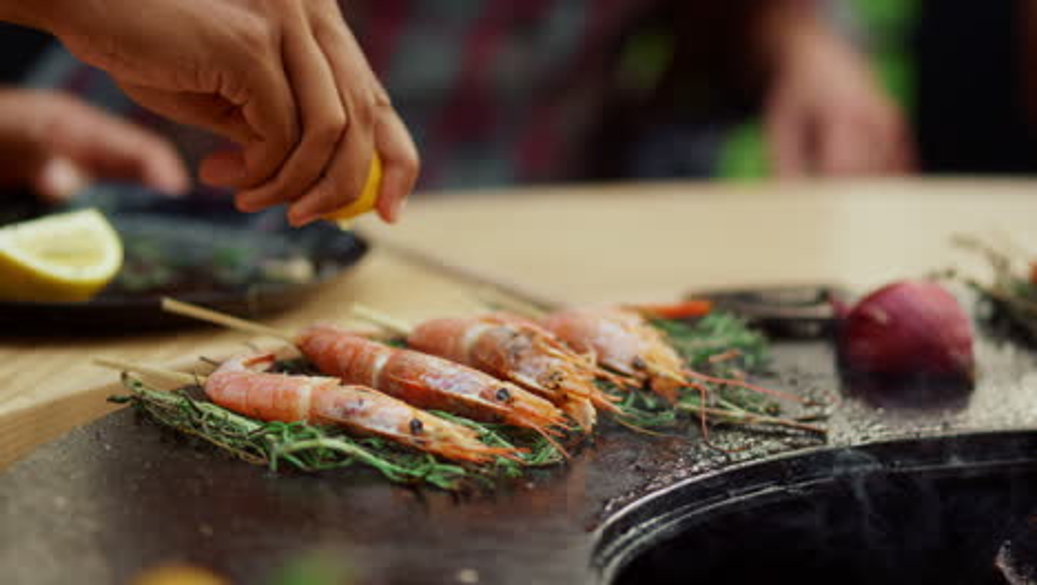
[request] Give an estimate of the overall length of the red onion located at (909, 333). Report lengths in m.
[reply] Approximately 0.063 m.
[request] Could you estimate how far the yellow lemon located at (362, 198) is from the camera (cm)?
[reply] About 77.0 cm from the camera.
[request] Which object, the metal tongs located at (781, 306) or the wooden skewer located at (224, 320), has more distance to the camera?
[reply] The metal tongs is the more distant one.
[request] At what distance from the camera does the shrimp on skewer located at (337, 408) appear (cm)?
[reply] I'd estimate 64.9 cm.
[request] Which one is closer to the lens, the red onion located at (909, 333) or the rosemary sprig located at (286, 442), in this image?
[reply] The rosemary sprig, by the look of it.
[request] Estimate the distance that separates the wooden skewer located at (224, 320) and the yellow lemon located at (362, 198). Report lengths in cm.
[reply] I get 8.7 cm.
